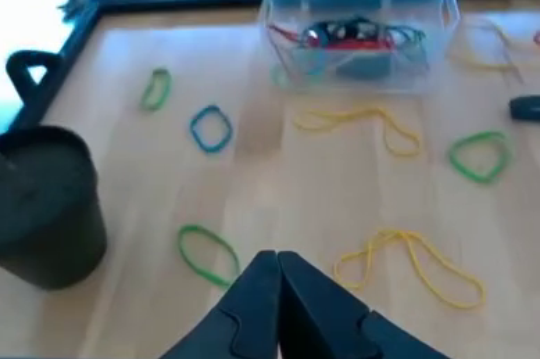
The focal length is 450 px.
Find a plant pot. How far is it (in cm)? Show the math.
Location: (22, 221)
Edge pixels: (0, 263), (65, 130)
Size in the image = √((65 - 0)² + (263 - 130)²) = 148 px
Physical size ≈ 11.8 cm
Depth = focal length · physical size / size in the image = 450 · 11.8 / 148 = 35.9 cm
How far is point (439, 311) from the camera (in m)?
0.331
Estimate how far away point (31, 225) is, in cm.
32.4
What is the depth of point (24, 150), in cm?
37.8
